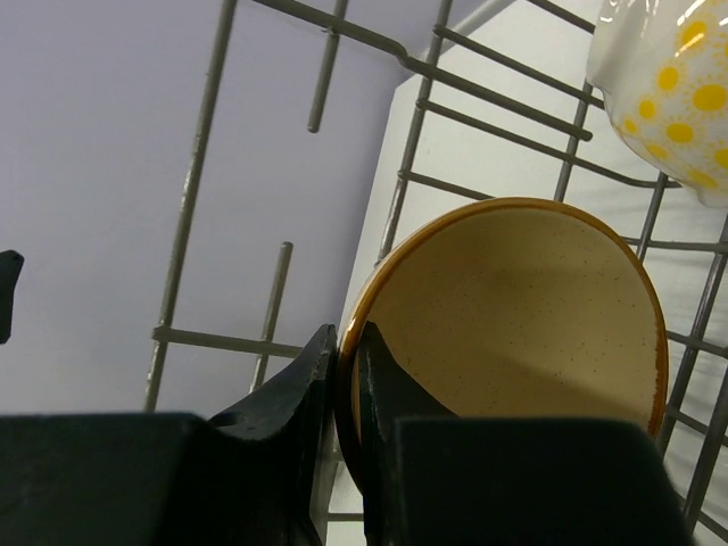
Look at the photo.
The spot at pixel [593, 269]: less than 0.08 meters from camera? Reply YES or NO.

NO

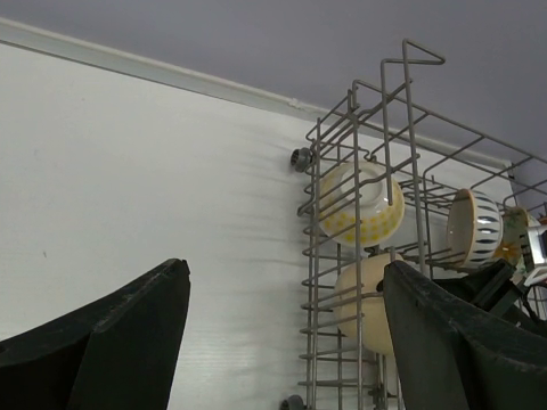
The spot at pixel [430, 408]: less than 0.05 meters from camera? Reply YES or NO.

NO

